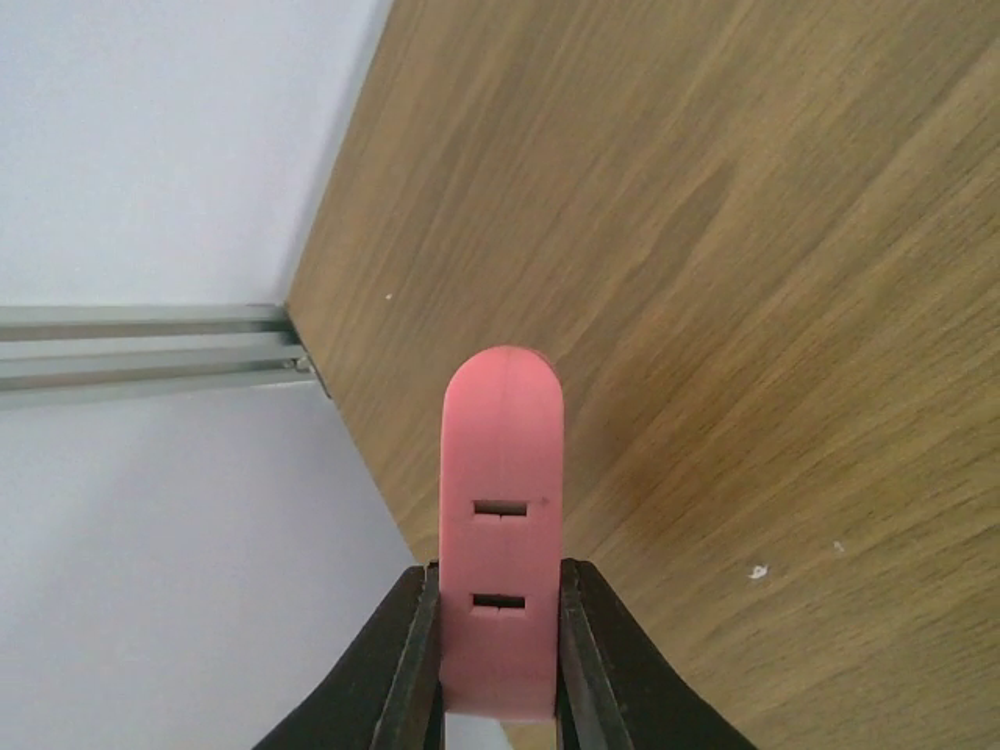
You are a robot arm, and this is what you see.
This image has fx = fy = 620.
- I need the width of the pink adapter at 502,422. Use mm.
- Approximately 16mm.
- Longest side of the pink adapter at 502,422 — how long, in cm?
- Maybe 5.0cm.
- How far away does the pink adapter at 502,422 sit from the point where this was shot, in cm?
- 8.3cm or so.
